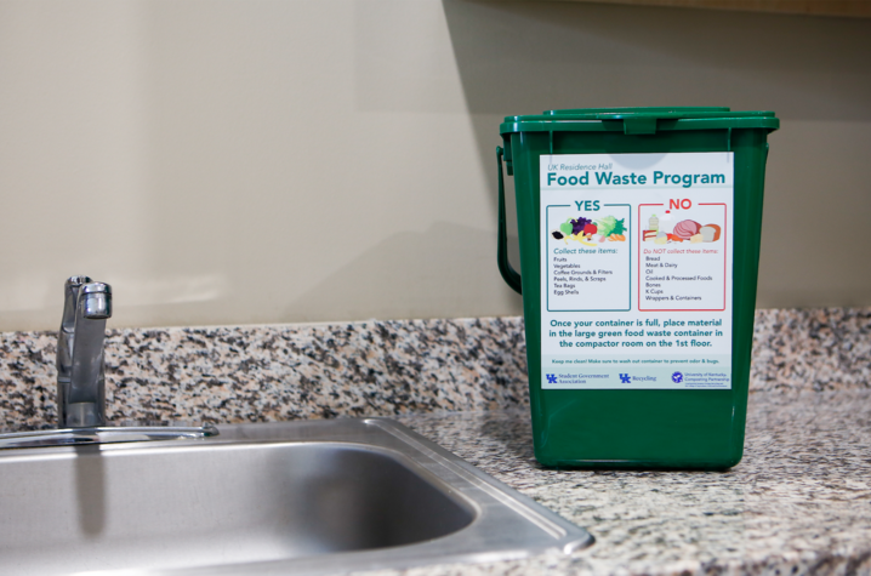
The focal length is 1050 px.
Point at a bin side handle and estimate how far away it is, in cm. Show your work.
Position in the image: (504, 235)
Edges: (496, 147), (514, 291)
Span in pixels = sqrt((514 - 496)^2 + (291 - 147)^2) = 145 px
Actual span: about 13.0 cm
Depth = focal length * actual span / span in pixels = 1050 * 13.0 / 145 = 94.1 cm
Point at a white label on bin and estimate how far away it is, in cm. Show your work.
Position in the image: (636, 271)
Edges: (633, 387), (638, 154)
Span in pixels = sqrt((638 - 633)^2 + (387 - 154)^2) = 233 px
Actual span: about 18.5 cm
Depth = focal length * actual span / span in pixels = 1050 * 18.5 / 233 = 83.4 cm
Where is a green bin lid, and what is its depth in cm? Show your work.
Position in the image: (641, 119)
Edges: (500, 126), (776, 119)
Span in pixels = sqrt((776 - 500)^2 + (126 - 119)^2) = 276 px
Actual span: about 21.8 cm
Depth = focal length * actual span / span in pixels = 1050 * 21.8 / 276 = 82.9 cm
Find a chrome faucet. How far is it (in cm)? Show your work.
Position in the image: (83, 354)
Edges: (79, 427), (86, 277)
Span in pixels = sqrt((86 - 79)^2 + (427 - 277)^2) = 150 px
Actual span: about 13.9 cm
Depth = focal length * actual span / span in pixels = 1050 * 13.9 / 150 = 97.3 cm
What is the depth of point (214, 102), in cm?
108.8
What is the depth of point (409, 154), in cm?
114.7
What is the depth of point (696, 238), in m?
0.83
